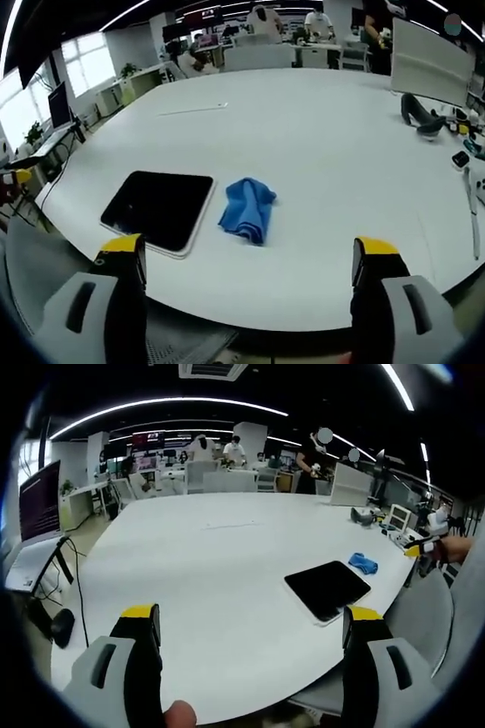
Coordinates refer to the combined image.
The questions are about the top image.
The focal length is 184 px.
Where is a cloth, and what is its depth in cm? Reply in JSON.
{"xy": [248, 208], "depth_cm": 25.1}
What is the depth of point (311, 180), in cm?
30.5
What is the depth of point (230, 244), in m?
0.24
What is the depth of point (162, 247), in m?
0.24
